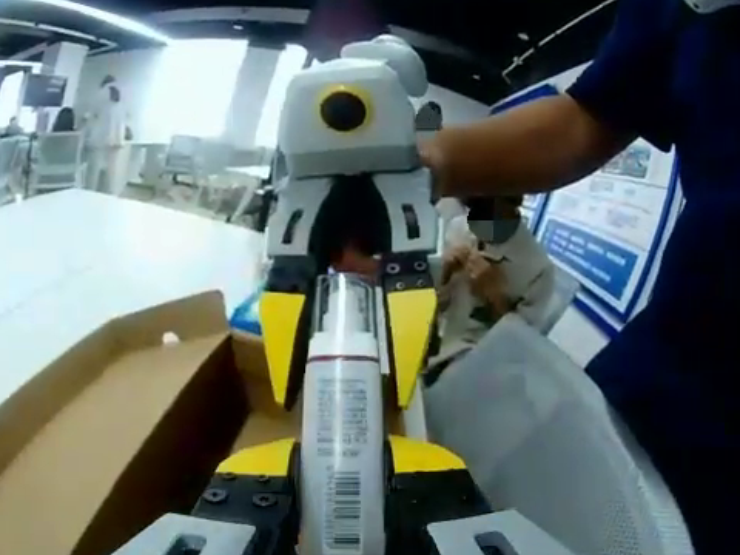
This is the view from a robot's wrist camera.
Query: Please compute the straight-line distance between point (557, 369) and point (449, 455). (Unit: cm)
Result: 26.9
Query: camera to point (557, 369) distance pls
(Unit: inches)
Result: 11.4
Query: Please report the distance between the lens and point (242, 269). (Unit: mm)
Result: 595
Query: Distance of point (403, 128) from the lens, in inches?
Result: 6.2
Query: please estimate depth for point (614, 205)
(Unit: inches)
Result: 58.5
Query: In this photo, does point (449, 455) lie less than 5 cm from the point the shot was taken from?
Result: no
